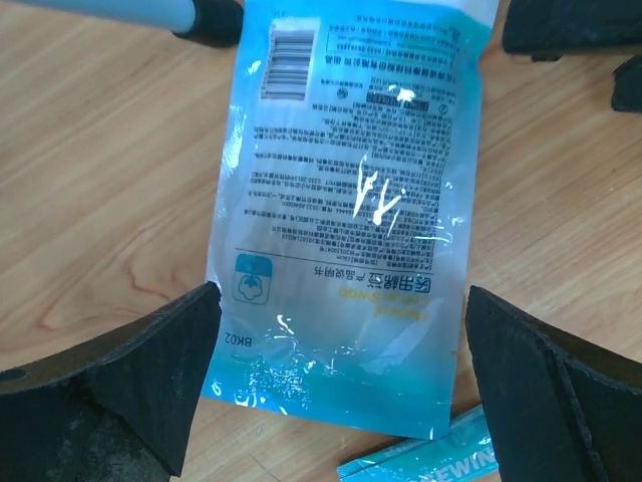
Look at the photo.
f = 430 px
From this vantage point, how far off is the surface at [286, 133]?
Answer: ~15.3 centimeters
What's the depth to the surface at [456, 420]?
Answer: ~15.3 centimeters
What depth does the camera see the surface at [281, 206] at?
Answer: ~15.2 centimeters
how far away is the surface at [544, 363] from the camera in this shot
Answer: ~8.9 centimeters
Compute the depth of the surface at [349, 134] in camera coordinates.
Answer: ~15.0 centimeters
